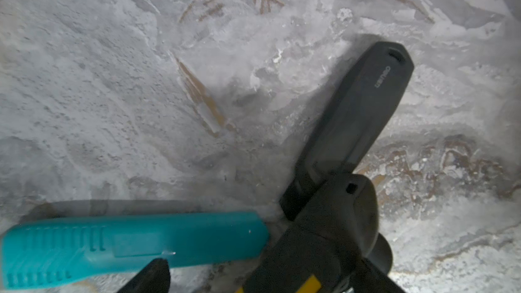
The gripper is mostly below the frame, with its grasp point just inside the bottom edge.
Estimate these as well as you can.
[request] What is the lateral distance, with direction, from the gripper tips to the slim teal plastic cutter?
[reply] Left 7.0cm.
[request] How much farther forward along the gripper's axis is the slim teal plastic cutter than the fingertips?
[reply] Approximately 1.6cm.
